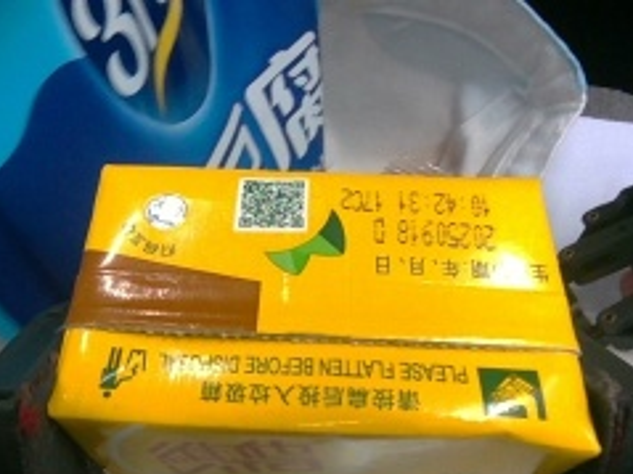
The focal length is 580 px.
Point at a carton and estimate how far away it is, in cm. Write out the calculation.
Location: (319, 393)
Edges: (58, 358), (579, 374)
Size in the image = √((579 − 58)² + (374 − 358)²) = 521 px
Physical size ≈ 6.6 cm
Depth = focal length × physical size ÷ size in the image = 580 × 6.6 ÷ 521 = 7.3 cm
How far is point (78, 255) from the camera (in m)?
0.13
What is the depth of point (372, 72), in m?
0.26
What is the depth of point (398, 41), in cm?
24.6
